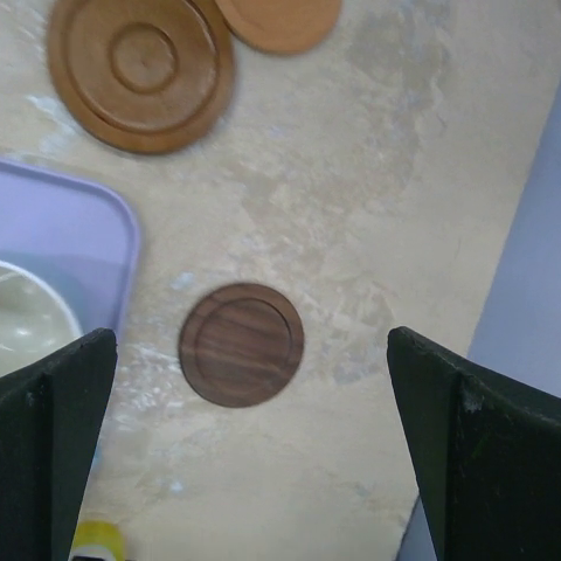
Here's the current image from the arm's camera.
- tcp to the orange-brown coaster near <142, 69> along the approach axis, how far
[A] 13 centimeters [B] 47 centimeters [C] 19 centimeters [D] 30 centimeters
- C
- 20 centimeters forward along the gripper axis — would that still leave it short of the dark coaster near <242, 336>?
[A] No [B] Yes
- A
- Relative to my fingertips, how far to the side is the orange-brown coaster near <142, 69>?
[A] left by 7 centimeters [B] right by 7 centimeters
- A
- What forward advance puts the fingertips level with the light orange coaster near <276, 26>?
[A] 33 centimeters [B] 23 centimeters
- B
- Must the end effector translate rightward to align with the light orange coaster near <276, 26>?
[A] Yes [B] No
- A
